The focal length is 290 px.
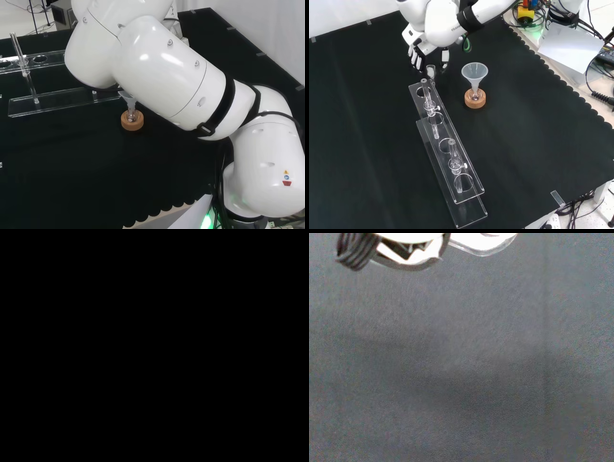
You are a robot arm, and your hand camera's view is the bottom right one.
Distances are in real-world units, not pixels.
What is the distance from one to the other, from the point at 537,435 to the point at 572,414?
0.098ft

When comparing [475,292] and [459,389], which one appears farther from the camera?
[475,292]

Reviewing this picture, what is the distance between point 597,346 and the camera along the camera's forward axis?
0.218 meters

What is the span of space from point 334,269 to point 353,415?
0.108 m

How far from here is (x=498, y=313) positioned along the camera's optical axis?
217 millimetres

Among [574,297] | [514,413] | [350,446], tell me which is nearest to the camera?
[350,446]

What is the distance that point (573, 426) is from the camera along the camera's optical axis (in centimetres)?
18.6

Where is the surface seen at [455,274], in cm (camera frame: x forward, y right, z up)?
(22.7, -0.6, 5.7)

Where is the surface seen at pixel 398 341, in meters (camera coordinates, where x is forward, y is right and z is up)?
(0.193, -0.043, 0.005)

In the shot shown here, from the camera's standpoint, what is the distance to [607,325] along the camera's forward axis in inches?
9.00

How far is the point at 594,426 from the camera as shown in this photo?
18.8 centimetres

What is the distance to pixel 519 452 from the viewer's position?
17.3 centimetres

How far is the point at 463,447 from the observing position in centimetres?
16.9

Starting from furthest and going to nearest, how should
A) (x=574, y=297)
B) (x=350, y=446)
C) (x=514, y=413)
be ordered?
(x=574, y=297)
(x=514, y=413)
(x=350, y=446)

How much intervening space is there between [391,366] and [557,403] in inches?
4.31

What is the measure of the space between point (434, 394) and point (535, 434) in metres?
0.066

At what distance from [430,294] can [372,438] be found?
0.350 feet

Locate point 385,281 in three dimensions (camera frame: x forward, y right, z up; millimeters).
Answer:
(214, -56, 48)

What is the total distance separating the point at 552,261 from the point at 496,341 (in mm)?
99

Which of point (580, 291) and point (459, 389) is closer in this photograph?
point (459, 389)

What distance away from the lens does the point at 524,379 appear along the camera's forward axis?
7.69 inches

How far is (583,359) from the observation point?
210 millimetres

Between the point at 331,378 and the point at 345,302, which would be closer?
the point at 331,378
